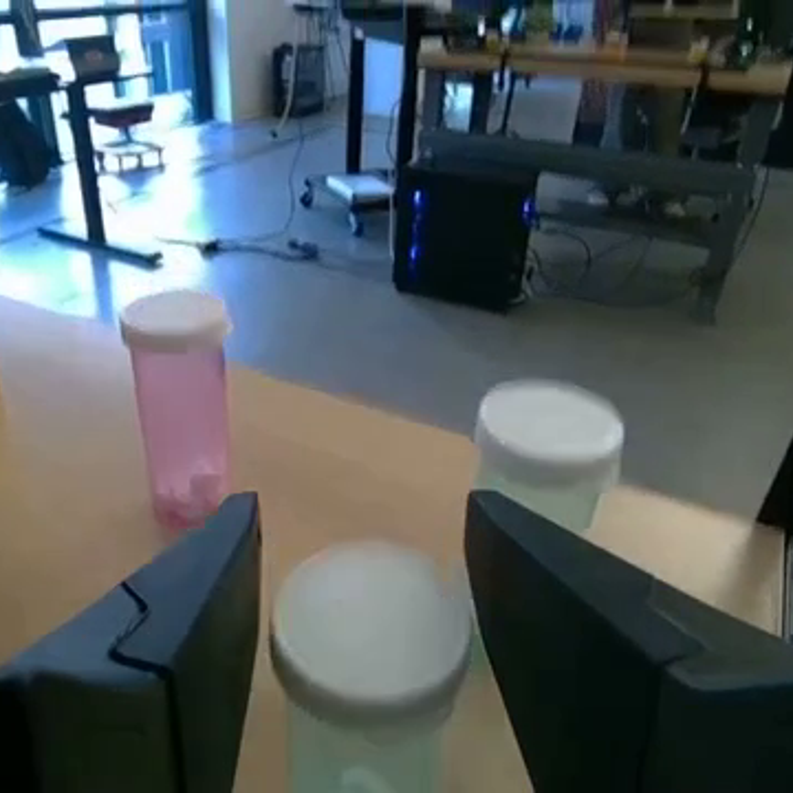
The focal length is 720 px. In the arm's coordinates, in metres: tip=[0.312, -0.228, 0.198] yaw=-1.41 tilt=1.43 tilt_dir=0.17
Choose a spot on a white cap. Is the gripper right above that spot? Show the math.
White cap: at (366, 628)
Going straight down, the gripper lands at: (367, 765)
Offset right in the image ≈ -0.003 m
Offset up in the image ≈ -0.023 m (as if seen from straight overhead; perspective puts the point's pixel above the landing spot)
Image right, in the arm's axes = (cos(yaw), sin(yaw)) = (cos(-1.41), sin(-1.41)) = (0.160, -0.987)
Image up, in the arm's axes = (-sin(yaw), cos(yaw)) = (0.987, 0.160)
Move = offset right × image right + offset up × image up = -0.003 × (0.160, -0.987) + (-0.023) × (0.987, 0.160) = (-0.023, -0.001) m
Goal = tip + move = (0.312, -0.228) + (-0.023, -0.001) = (0.289, -0.229) m
Distance to move = √((-0.023)² + (-0.001)²) = 0.023 m
Lined up (within 0.02 m)? 0.023 ≥ 0.02, so no
